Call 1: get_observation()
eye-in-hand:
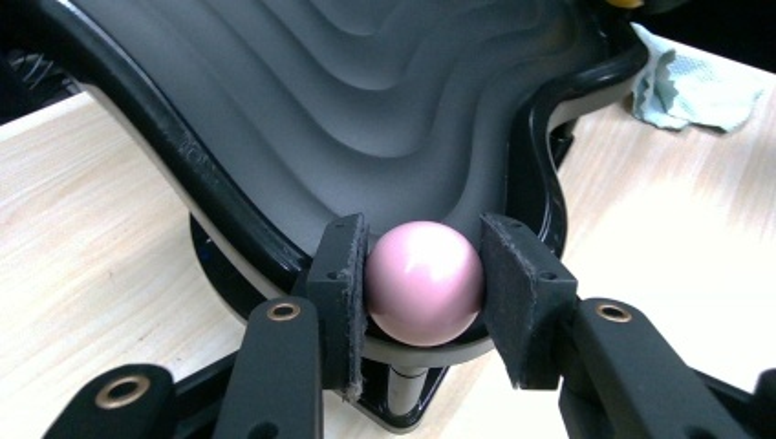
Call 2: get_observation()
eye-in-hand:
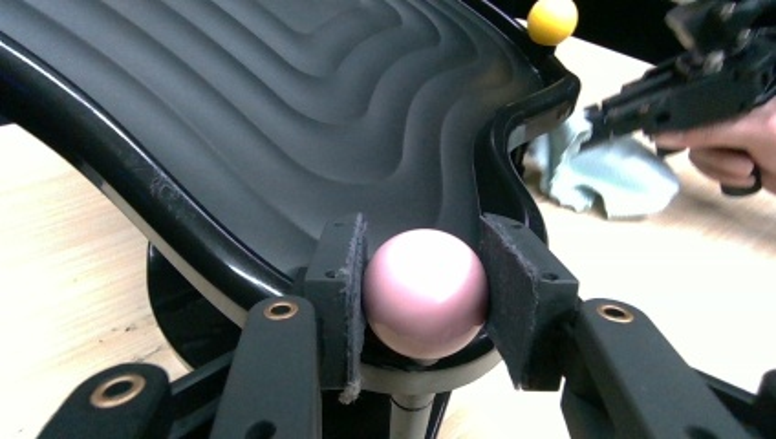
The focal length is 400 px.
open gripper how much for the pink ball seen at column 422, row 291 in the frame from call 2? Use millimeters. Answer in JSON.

{"value_mm": 28}

